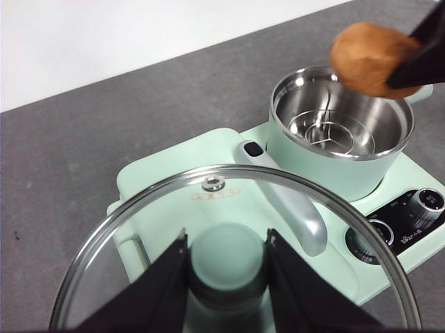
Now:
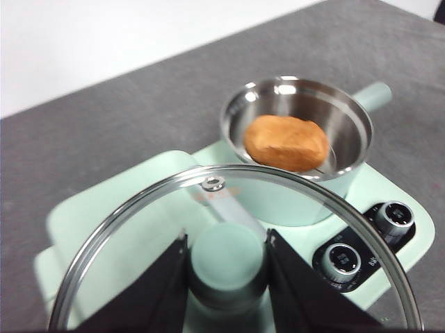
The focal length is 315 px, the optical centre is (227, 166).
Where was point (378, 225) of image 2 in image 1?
[411, 209]
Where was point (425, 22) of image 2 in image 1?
out of view
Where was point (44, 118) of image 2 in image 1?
[103, 94]
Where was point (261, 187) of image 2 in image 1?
[305, 164]
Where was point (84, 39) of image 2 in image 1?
[142, 23]
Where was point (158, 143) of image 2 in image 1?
[204, 123]
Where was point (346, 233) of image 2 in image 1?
[382, 211]
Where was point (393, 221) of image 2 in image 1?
[426, 206]
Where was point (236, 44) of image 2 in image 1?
[279, 34]
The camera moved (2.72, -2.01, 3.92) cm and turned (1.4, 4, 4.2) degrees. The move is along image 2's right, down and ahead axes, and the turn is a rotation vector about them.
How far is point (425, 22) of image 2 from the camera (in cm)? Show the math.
In image 1: out of view, so can't triangulate
Depth by eye ≈ 77.2 cm
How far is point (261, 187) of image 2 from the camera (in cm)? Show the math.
In image 1: (305, 164)
Lens distortion: small
Without the rotation = (305, 164) rotated by (-1.4, -4, -4.2) degrees = (282, 167)
Parallax in x = 282 - 261 = 21 px
Pixels from centre = 282 - 227 = 55 px
Depth = (focal length · move right - pixels from centre · move ahead) / parallax = (315 · 2.72 - 55 · 3.92) / 21 = (856.8 - 215.6) / 21 = 641.2 / 21 = 30.5 cm
